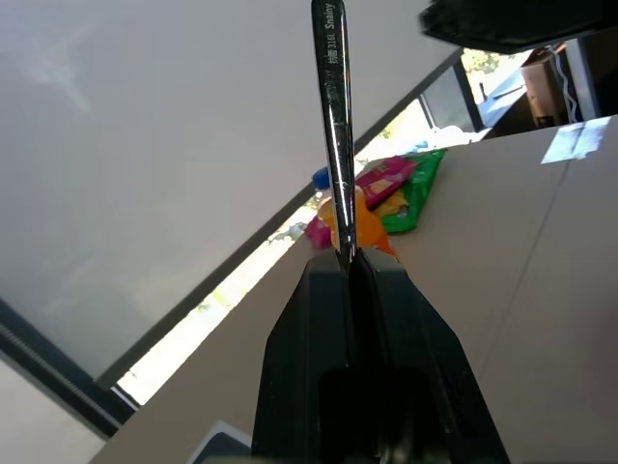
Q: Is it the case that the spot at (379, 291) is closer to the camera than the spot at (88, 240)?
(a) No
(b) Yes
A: b
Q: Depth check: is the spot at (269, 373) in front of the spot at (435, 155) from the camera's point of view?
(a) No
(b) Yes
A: b
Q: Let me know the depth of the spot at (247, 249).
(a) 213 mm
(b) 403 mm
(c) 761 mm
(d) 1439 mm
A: c
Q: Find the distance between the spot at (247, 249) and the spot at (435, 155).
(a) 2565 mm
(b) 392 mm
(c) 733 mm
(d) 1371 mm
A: b
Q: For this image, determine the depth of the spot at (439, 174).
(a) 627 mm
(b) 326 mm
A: a
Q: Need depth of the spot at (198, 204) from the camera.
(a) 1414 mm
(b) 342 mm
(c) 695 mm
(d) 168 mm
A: c
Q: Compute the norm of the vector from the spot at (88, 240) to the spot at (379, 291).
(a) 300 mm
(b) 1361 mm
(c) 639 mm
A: c
